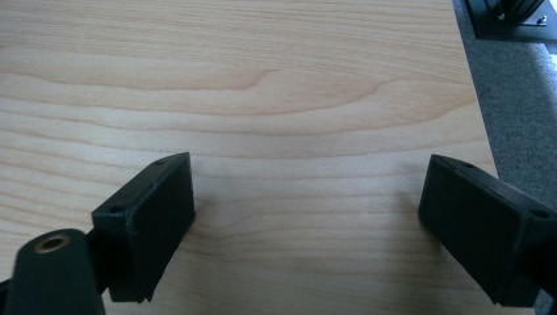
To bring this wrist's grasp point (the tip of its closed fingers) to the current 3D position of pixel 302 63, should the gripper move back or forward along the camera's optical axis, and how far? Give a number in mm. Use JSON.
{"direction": "forward", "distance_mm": 22}

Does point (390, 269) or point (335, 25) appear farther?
point (335, 25)

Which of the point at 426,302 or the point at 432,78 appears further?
the point at 432,78

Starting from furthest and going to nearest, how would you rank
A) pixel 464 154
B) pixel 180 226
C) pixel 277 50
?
pixel 277 50 > pixel 464 154 > pixel 180 226

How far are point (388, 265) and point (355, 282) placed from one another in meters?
0.013

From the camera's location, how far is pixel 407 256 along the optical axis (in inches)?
3.73

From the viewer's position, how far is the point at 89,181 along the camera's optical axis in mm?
107

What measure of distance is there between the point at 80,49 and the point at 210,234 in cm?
11.7

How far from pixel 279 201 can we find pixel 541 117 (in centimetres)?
110.4

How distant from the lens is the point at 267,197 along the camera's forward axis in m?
0.104

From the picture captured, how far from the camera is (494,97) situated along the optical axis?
0.891 m

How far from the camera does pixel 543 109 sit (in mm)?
869

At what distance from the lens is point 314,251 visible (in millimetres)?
96

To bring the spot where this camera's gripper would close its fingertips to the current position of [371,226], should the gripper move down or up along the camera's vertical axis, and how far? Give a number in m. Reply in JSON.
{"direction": "down", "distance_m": 0.018}

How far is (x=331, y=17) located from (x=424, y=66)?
0.053 meters

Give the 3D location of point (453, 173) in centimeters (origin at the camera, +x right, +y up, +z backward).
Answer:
(4.7, -0.5, -7.6)

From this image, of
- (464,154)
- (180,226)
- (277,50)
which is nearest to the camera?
(180,226)

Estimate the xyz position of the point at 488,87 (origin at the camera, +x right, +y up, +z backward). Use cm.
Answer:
(67.4, 22.5, -90.9)

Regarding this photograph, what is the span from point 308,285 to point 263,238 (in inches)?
0.82

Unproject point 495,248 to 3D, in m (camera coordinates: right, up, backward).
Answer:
(0.050, -0.021, -0.065)

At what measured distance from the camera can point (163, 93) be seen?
127 millimetres

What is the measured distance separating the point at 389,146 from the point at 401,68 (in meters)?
0.043

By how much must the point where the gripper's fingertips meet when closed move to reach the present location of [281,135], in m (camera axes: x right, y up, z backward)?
(-0.007, 0.015, -0.004)

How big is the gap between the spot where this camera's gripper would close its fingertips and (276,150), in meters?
0.013

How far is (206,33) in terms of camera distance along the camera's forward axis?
0.144 m

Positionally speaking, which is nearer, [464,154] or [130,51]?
[464,154]

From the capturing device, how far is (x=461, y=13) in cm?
107.2
